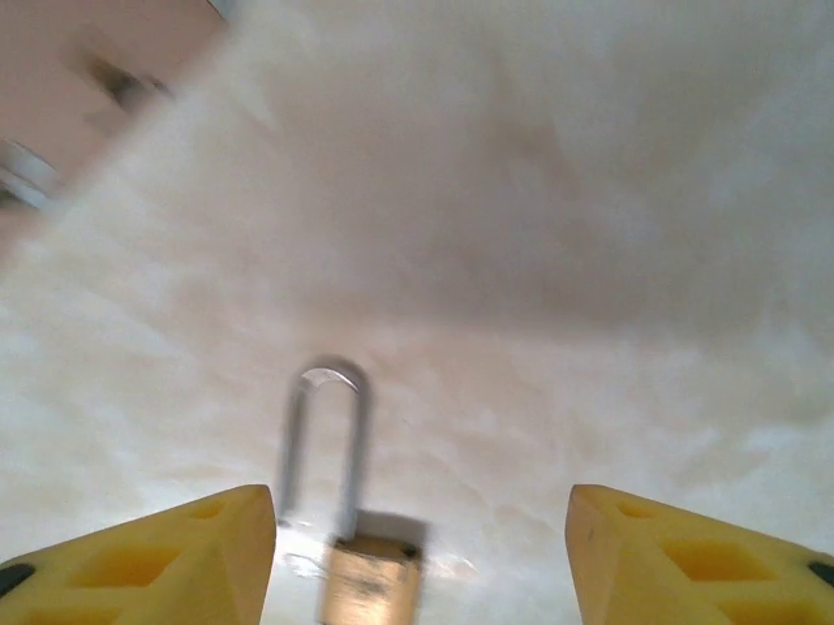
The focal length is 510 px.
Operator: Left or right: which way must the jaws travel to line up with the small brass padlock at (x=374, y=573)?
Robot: Left
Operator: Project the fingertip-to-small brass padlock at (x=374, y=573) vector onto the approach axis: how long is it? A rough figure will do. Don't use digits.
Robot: Thirty-seven millimetres
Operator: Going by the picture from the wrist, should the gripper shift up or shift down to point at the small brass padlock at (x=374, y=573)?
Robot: Down
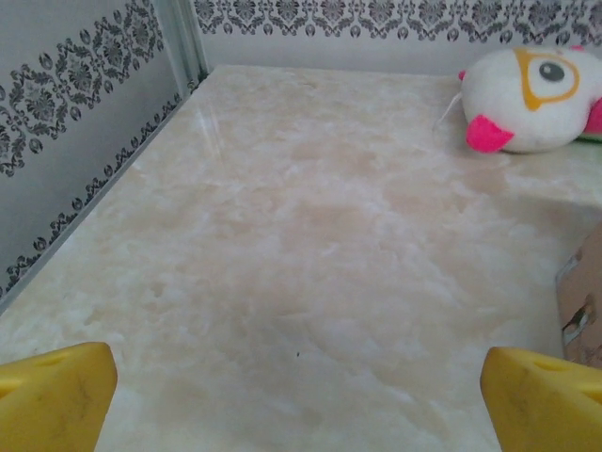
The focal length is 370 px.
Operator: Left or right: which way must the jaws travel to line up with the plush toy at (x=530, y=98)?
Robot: Right
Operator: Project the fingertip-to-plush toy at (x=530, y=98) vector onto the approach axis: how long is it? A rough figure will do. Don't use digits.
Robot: Two hundred fifty-one millimetres
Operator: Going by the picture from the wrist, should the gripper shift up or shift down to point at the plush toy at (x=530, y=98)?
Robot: Up
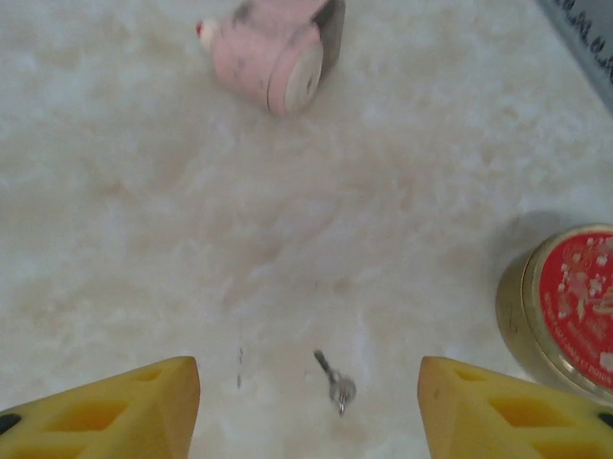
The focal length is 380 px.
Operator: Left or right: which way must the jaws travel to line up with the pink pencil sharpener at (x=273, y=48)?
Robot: Left
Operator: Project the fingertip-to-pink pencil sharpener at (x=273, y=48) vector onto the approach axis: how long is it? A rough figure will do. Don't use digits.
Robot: One hundred ninety-six millimetres
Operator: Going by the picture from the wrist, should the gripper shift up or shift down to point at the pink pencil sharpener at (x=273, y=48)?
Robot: Up
